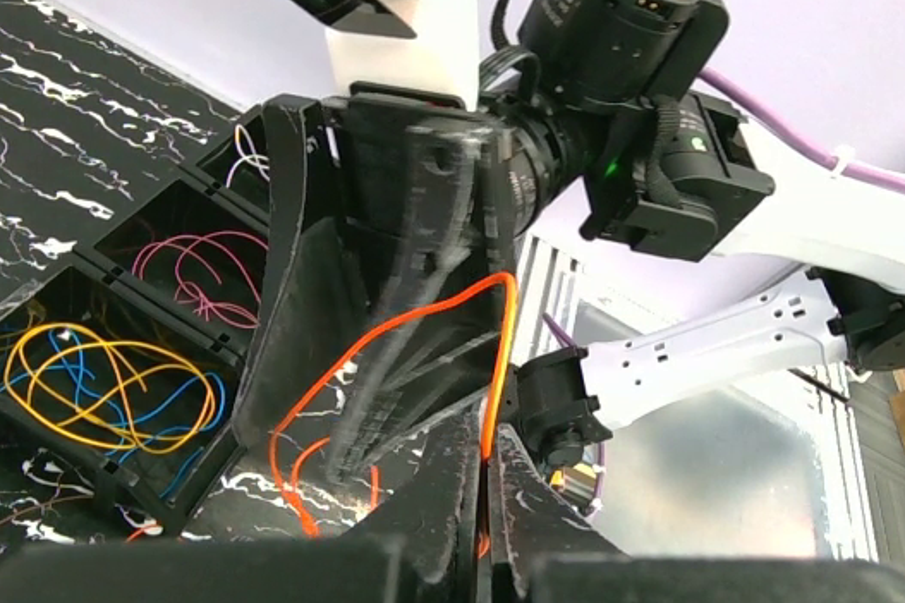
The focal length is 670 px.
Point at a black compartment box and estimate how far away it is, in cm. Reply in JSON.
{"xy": [169, 487], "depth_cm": 48.3}
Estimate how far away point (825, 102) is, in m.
0.665
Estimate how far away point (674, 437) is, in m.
0.802
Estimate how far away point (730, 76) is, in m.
0.662
